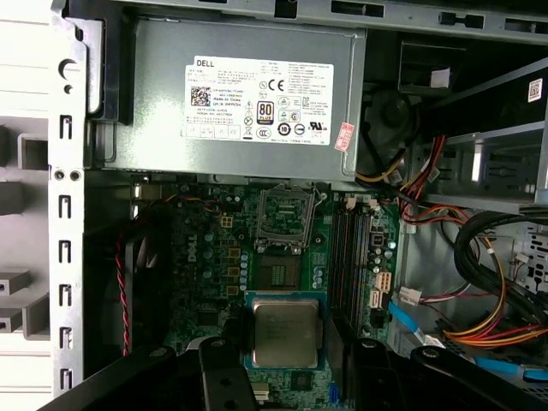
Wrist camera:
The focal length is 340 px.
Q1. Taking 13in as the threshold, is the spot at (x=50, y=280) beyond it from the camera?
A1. No.

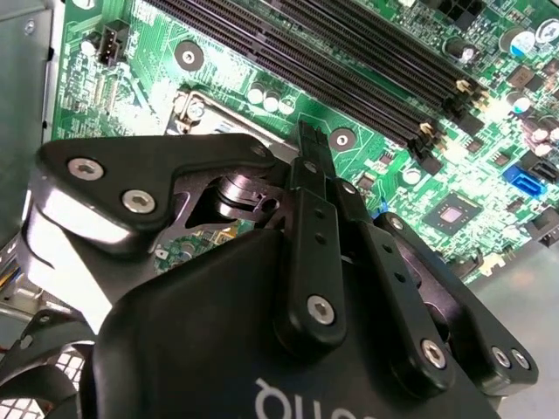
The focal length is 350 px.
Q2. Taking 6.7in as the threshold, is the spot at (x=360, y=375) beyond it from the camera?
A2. No.

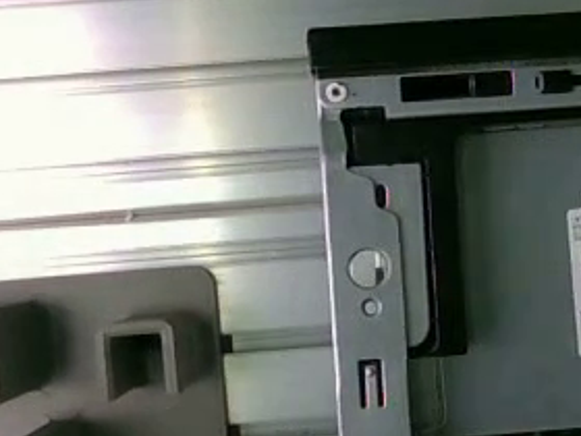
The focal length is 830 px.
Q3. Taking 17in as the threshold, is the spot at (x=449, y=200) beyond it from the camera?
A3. No.

